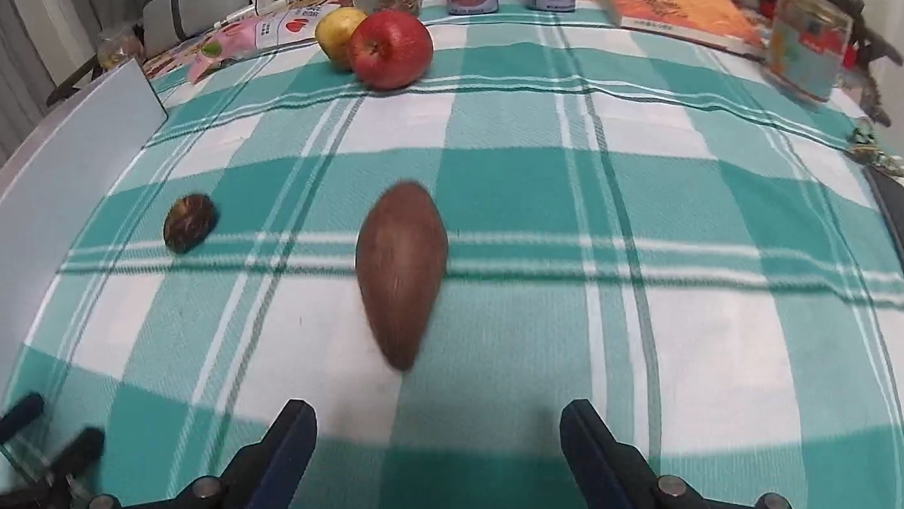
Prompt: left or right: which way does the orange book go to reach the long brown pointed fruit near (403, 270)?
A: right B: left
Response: B

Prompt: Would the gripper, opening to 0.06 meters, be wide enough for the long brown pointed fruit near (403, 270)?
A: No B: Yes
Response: B

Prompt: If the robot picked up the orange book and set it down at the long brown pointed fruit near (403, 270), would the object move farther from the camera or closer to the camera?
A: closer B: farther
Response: A

